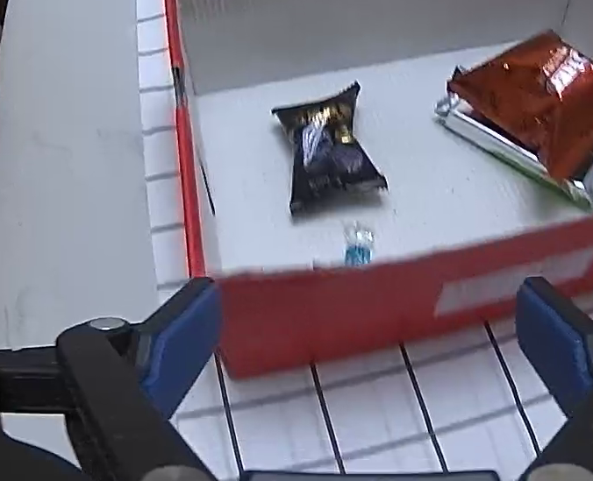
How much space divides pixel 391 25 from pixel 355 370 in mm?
228

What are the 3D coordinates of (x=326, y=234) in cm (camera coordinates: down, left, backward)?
(-0.3, -1.7, -37.8)

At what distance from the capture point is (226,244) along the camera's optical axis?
14.86 inches

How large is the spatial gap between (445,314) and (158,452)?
10.01 inches

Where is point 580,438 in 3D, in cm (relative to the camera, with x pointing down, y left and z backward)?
(2.4, -3.2, -7.0)

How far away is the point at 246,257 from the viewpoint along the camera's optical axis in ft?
1.223

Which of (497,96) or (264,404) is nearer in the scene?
(264,404)

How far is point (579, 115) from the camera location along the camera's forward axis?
329 mm

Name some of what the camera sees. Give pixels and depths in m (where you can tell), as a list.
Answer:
- small blue-wrapped candy [359, 244]
- red cardboard box [465, 300]: 0.300 m
- red-brown snack packet [552, 97]: 0.332 m
- silver packet [506, 146]: 0.383 m
- black snack packet [329, 150]: 0.372 m

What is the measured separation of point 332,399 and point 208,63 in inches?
8.93

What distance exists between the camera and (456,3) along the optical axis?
41.1 centimetres

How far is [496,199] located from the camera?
38.2cm

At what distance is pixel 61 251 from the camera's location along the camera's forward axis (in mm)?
382

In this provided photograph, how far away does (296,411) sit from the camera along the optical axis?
1.070ft

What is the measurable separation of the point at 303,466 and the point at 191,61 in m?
0.258

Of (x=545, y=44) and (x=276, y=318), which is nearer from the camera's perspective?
(x=276, y=318)

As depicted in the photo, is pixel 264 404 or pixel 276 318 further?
pixel 264 404

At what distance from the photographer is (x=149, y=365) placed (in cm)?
10.3
